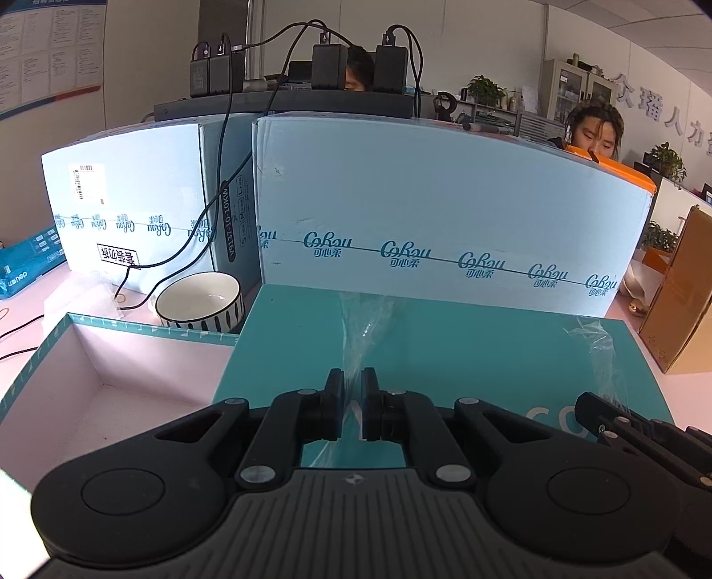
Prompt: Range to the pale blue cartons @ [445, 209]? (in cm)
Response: 32.0 cm

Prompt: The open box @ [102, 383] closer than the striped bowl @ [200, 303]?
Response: yes

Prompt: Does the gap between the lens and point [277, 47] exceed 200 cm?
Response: yes

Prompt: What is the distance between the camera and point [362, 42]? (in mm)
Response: 2877 mm

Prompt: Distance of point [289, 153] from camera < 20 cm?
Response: no

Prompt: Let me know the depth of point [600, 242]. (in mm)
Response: 305 mm

